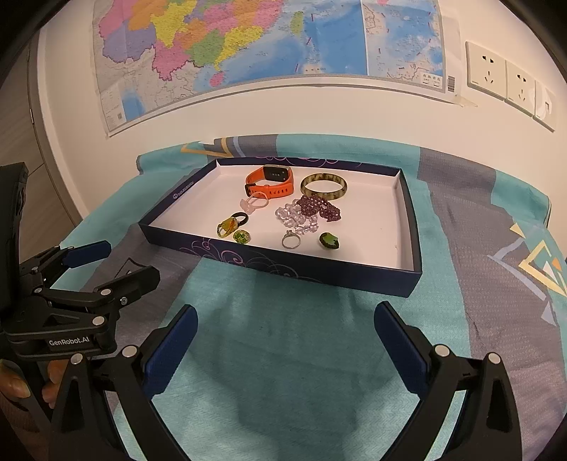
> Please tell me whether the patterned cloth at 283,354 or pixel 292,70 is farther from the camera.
Pixel 292,70
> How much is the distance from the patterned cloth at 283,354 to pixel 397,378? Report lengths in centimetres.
Approx. 8.0 cm
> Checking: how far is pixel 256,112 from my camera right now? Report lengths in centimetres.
Approx. 35.4 cm
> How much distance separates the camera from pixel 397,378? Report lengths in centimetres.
Approx. 10.9 cm
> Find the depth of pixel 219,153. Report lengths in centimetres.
Approx. 41.6 cm
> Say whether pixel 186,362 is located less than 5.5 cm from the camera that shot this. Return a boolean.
False
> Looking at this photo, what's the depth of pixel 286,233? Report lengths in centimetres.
Approx. 22.4 cm
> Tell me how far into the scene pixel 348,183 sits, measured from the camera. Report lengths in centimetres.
Approx. 28.6 cm
